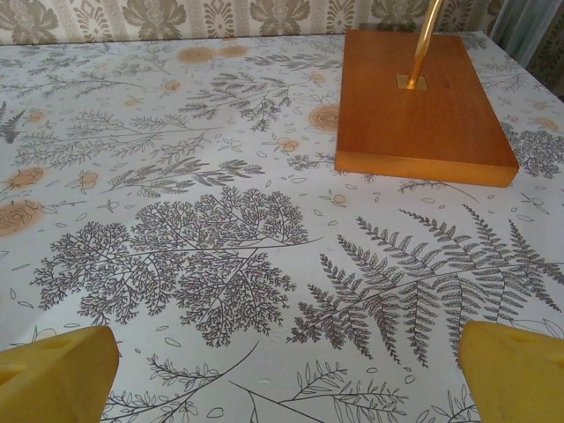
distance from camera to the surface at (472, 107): 27.3 centimeters
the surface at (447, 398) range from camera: 14.9 centimeters
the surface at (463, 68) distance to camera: 31.6 centimeters
